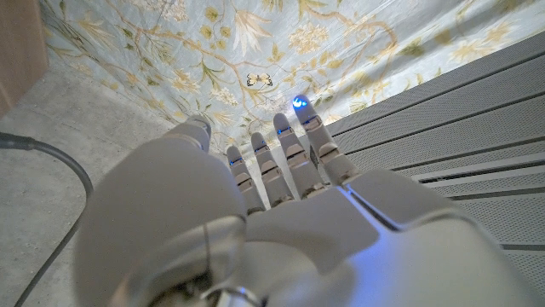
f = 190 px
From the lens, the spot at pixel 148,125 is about 86 centimeters away.
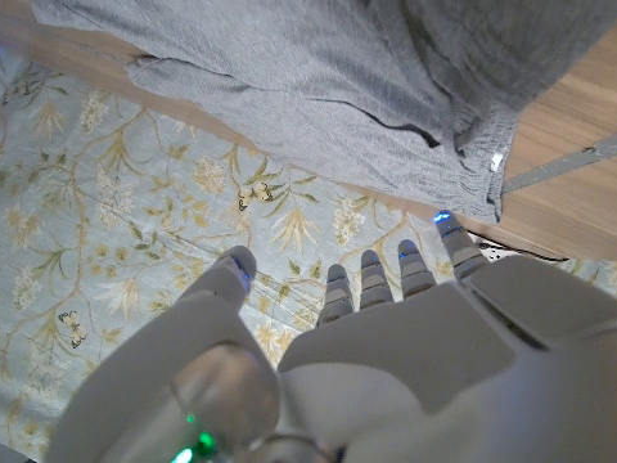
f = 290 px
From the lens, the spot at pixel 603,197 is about 22 centimeters away.
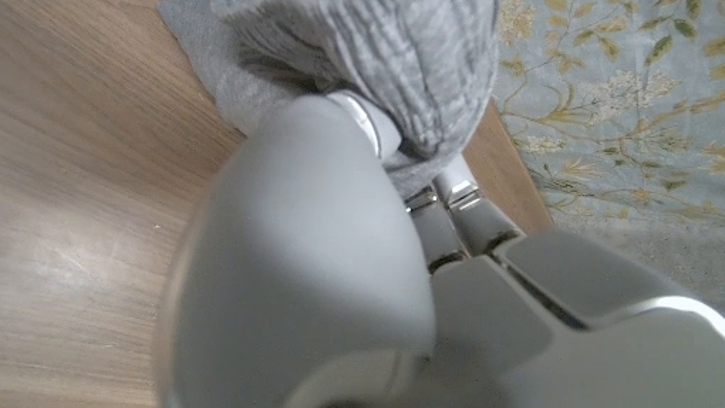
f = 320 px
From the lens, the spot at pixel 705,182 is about 65 centimeters away.
